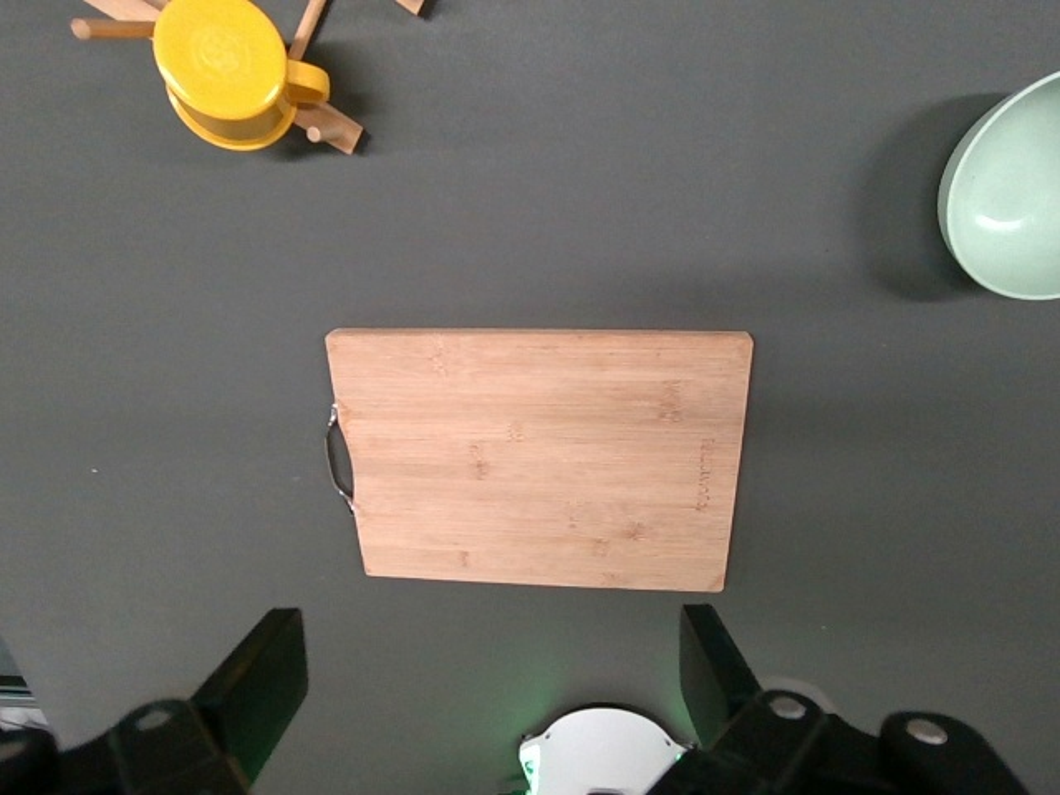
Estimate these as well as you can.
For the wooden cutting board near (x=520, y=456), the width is 32.3 cm.
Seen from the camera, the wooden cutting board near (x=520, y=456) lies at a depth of 53.5 cm.
